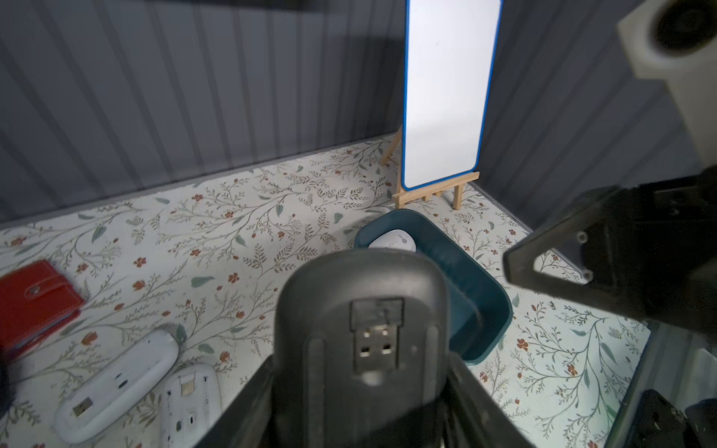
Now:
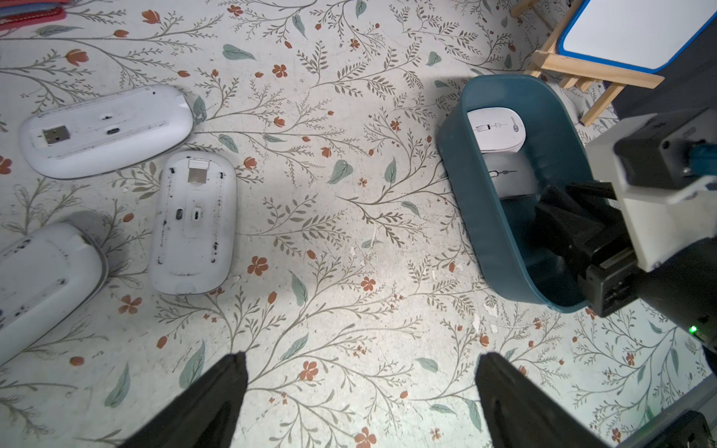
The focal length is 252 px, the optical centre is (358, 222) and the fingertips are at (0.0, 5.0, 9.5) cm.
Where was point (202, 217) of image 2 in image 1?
[196, 419]
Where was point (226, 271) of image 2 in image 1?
out of view
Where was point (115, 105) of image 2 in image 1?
[123, 364]
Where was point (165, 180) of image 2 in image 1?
[164, 402]
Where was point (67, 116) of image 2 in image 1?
[89, 389]
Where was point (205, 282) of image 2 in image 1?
out of view
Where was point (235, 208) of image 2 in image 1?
[219, 398]
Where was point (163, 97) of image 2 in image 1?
[155, 341]
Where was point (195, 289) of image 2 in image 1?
out of view
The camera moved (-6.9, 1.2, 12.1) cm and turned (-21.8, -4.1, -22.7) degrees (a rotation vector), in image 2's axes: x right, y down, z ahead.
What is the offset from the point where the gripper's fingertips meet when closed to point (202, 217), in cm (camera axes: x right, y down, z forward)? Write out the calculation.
In image 1: (196, 419)
Lens distortion: small, but non-square pixels can throw off triangulation
Depth by eye ≈ 19.9 cm
Right of the camera = (x - centre x) · depth / focal length = (202 - 358) · 19.9 / 252 = -12.3 cm
Down from the camera = (y - centre y) · depth / focal length = (217 - 222) · 19.9 / 252 = -0.4 cm
Offset = (right, down, depth) - fingertips = (-12.3, -0.4, 19.9) - (0.0, 5.0, 9.5) = (-12.3, -5.4, 10.4) cm
Between the fingers? no
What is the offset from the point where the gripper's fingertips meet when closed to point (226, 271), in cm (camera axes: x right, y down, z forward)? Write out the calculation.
In image 1: out of view, so can't triangulate
Depth by eye ≈ 20.0 cm
Right of the camera ≈ -10.5 cm
Down from the camera ≈ 3.6 cm
Offset = (right, down, depth) - fingertips = (-10.5, 3.6, 20.0) - (0.0, 5.0, 9.5) = (-10.5, -1.4, 10.5) cm
Between the fingers? no
